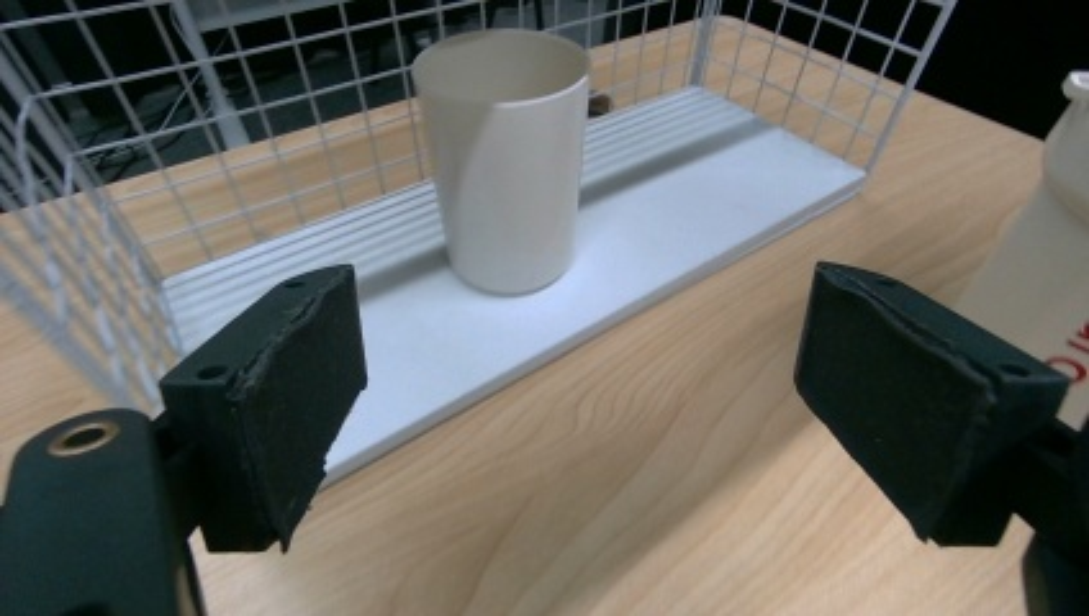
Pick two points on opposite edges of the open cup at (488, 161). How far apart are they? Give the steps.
Actual span ≈ 6.5 cm
Edge pixels: (430, 161), (581, 161)
Span in pixels = 581 − 430 = 151 px
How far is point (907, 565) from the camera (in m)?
0.21
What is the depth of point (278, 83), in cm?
181.9
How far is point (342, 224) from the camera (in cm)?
32.0
